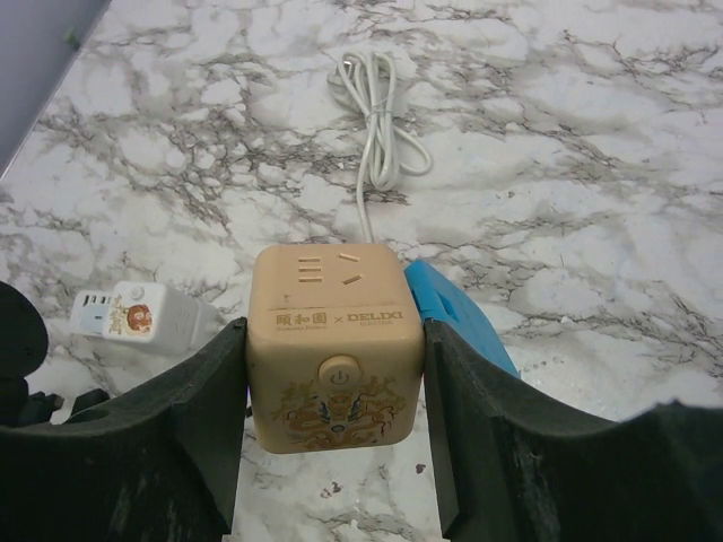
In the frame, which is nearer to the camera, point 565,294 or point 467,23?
point 565,294

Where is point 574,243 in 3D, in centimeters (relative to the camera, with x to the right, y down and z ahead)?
(19.9, -2.9, 41.9)

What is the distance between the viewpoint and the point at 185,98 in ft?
1.878

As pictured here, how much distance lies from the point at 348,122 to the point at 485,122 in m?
0.153

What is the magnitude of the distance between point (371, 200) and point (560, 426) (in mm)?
421

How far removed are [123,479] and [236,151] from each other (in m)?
0.515

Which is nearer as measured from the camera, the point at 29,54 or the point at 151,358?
the point at 151,358

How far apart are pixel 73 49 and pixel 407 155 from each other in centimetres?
57.2

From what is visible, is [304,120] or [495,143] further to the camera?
[304,120]

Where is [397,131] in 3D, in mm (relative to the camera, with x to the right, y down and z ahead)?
(35, -155, 481)

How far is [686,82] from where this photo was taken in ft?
1.448

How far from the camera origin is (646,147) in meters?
0.431

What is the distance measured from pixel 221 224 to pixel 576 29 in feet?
1.483

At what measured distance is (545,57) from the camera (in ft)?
1.583

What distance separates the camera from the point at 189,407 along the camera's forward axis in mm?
84

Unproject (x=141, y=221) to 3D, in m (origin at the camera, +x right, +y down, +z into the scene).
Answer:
(-0.270, -0.063, 0.532)

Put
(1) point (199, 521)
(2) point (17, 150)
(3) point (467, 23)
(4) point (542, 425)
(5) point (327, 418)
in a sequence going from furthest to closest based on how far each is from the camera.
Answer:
(2) point (17, 150), (3) point (467, 23), (5) point (327, 418), (1) point (199, 521), (4) point (542, 425)

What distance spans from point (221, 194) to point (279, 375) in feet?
1.414

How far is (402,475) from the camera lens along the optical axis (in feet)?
1.292

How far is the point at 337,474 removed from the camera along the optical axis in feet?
1.330

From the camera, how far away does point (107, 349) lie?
0.492 metres

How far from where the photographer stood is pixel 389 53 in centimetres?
52.6

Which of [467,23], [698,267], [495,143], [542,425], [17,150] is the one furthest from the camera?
[17,150]
